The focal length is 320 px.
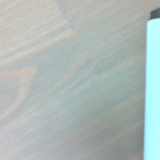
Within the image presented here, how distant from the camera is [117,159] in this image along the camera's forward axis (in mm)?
150

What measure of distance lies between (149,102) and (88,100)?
3.2 centimetres

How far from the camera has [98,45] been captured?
0.507ft

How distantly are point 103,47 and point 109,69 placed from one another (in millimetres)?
11

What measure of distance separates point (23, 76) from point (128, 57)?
5.2cm

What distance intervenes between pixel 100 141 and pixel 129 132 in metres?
0.015

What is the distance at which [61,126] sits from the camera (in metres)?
0.156

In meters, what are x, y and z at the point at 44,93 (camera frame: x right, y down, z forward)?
(-0.017, 0.007, 0.158)

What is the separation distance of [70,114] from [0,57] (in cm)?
4.4

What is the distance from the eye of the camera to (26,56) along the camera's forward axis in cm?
16.1

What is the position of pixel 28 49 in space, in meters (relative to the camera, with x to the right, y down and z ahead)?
(-0.025, -0.015, 0.161)

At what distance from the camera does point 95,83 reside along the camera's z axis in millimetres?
154

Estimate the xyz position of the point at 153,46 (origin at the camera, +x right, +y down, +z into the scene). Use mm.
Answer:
(31, -14, 135)

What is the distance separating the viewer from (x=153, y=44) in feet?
0.442

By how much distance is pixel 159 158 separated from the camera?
134 millimetres

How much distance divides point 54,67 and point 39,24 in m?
0.022

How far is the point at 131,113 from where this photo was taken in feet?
0.493

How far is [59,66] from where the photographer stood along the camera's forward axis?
0.157 metres
